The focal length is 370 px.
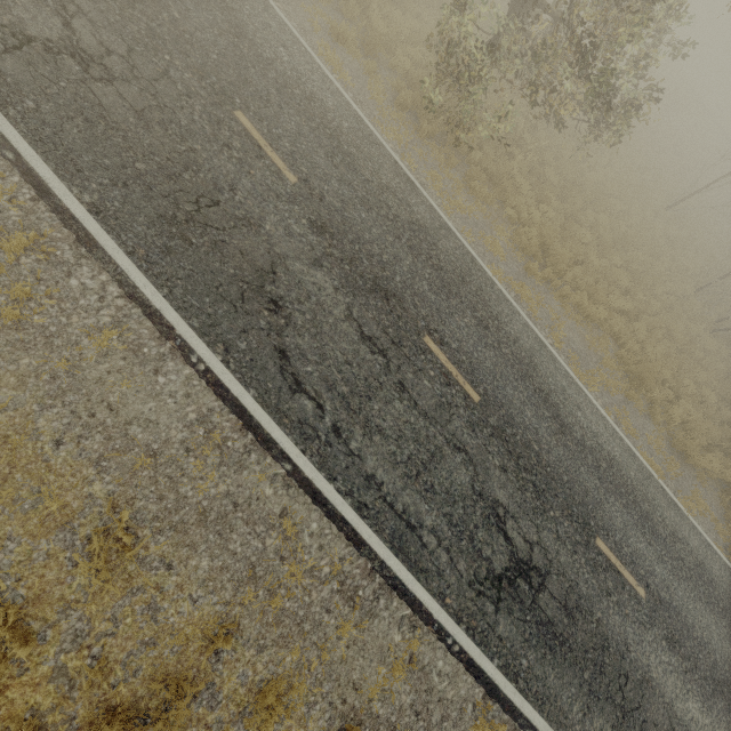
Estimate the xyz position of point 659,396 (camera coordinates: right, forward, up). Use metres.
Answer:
(9.66, 12.00, -1.03)

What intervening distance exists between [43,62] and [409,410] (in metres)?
8.14

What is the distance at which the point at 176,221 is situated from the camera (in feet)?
19.2

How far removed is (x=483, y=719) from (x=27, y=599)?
6.40 m

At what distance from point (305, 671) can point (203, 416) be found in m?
3.64

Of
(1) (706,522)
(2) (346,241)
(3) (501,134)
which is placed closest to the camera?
(2) (346,241)

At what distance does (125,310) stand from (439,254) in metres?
6.71

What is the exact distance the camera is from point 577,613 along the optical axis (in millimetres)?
7055

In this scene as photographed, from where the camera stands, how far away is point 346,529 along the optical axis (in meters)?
5.60

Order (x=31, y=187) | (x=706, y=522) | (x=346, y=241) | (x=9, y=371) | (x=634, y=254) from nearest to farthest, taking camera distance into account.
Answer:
(x=9, y=371)
(x=31, y=187)
(x=346, y=241)
(x=706, y=522)
(x=634, y=254)

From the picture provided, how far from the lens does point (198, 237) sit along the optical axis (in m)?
5.95

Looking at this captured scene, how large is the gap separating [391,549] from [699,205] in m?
32.9

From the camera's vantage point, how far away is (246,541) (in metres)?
4.97

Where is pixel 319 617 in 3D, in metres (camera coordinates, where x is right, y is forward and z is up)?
(-0.64, 5.09, -3.50)

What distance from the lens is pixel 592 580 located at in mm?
7535

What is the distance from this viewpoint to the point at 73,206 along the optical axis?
5242 mm

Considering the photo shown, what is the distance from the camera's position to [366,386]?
6508 millimetres

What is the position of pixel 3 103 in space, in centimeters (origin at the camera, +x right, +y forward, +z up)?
(-520, 525, 377)

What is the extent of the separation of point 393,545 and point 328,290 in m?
4.51

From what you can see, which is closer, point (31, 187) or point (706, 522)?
point (31, 187)

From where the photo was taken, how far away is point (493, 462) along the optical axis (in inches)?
289

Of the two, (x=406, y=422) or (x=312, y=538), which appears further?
(x=406, y=422)
